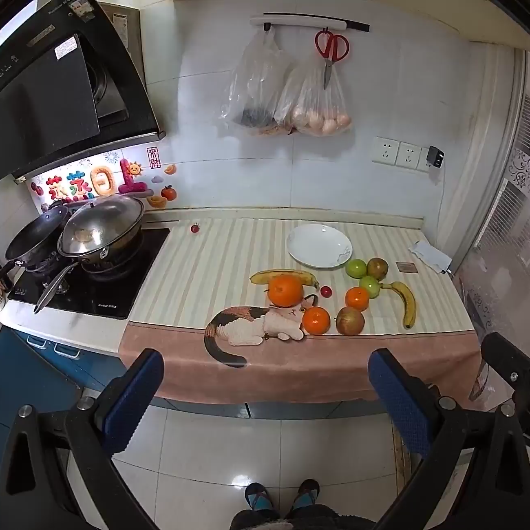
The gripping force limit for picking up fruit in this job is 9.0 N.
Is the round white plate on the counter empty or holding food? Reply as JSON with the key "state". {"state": "empty"}
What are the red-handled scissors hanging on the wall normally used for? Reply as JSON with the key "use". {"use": "cutting"}
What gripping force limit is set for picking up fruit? The gripping force limit is 9.0 N.
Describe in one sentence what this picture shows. A kitchen counter covered with a striped cloth holds assorted fruit and a white plate, beside a black cooktop with pans, with two black gripper arms in the foreground.
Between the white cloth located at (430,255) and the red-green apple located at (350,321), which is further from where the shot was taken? the white cloth
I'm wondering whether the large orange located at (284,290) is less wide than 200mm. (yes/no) yes
